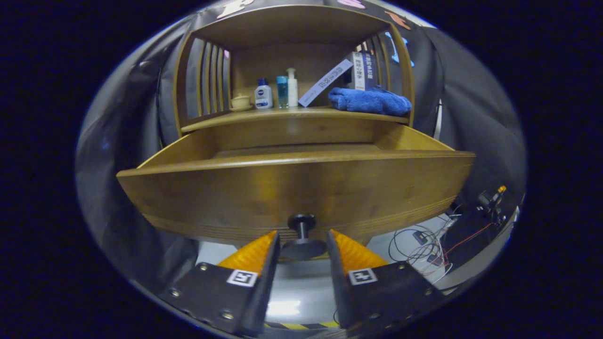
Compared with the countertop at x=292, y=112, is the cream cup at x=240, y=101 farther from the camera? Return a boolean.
True
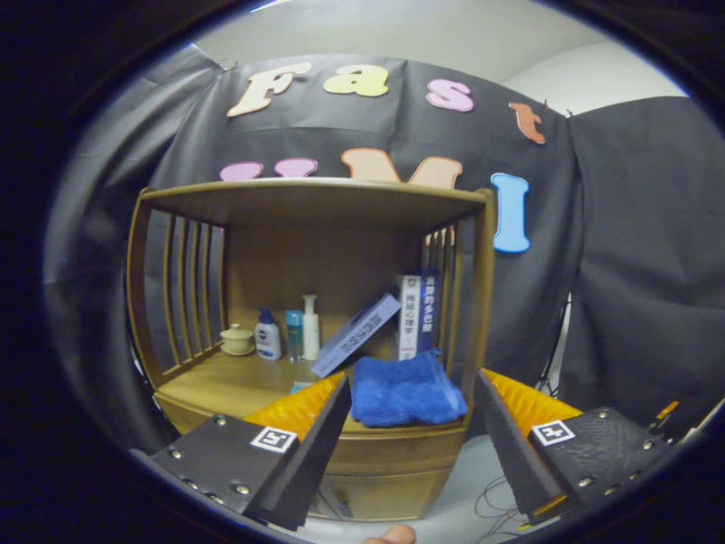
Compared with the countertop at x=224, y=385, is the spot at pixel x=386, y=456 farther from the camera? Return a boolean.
False
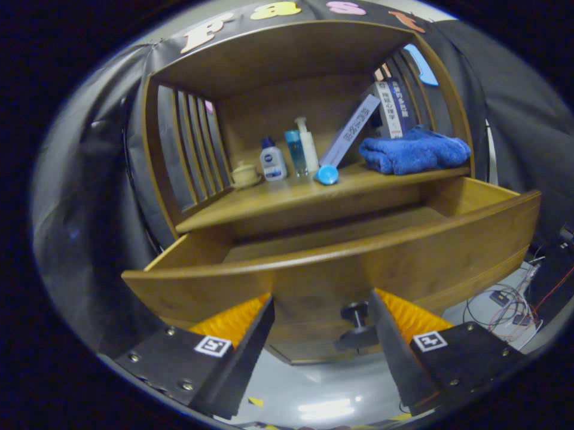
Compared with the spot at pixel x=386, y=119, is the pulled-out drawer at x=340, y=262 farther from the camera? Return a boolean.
False
